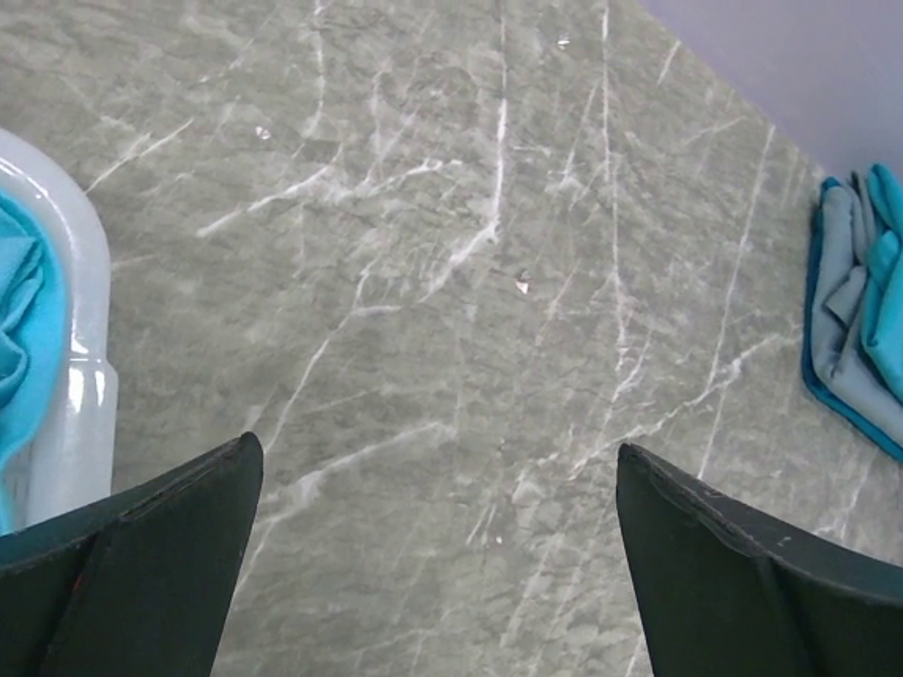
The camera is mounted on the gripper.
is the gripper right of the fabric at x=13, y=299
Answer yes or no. yes
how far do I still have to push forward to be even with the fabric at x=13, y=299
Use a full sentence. In the pointing direction, the distance still to close between the jaws and the fabric at x=13, y=299 is 3.4 centimeters.
